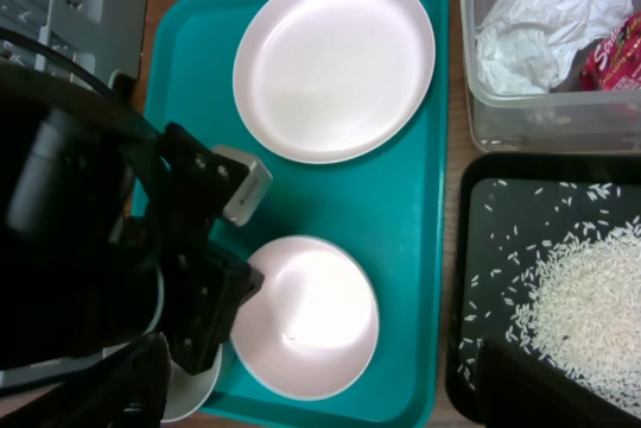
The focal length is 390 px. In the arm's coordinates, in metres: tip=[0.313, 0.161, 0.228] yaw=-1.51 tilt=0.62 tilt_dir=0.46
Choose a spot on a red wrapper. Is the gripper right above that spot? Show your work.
Red wrapper: at (636, 58)
Spot straight below the gripper: (398, 293)
Offset right in the image ≈ 0.175 m
Offset up in the image ≈ 0.171 m
Image right, in the arm's axes = (cos(yaw), sin(yaw)) = (cos(-1.51), sin(-1.51)) = (0.061, -0.998)
Image up, in the arm's axes = (-sin(yaw), cos(yaw)) = (0.998, 0.061)
Move = offset right × image right + offset up × image up = 0.175 × (0.061, -0.998) + 0.171 × (0.998, 0.061) = (0.181, -0.164) m
New position = tip + move = (0.313, 0.161) + (0.181, -0.164) = (0.494, -0.003) m
Distance to move = √(0.181² + (-0.164)²) = 0.244 m
Lined up (within 0.02 m)? 0.244 ≥ 0.02, so no
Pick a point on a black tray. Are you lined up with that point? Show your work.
Black tray: at (581, 170)
Spot straight below the gripper: (398, 293)
Offset right in the image ≈ 0.136 m
Offset up in the image ≈ 0.092 m
Image right, in the arm's axes = (cos(yaw), sin(yaw)) = (cos(-1.51), sin(-1.51)) = (0.061, -0.998)
Image up, in the arm's axes = (-sin(yaw), cos(yaw)) = (0.998, 0.061)
Move = offset right × image right + offset up × image up = 0.136 × (0.061, -0.998) + 0.092 × (0.998, 0.061) = (0.100, -0.130) m
New position = tip + move = (0.313, 0.161) + (0.100, -0.130) = (0.413, 0.031) m
Distance to move = √(0.100² + (-0.130)²) = 0.164 m
Lined up (within 0.02 m)? 0.164 ≥ 0.02, so no
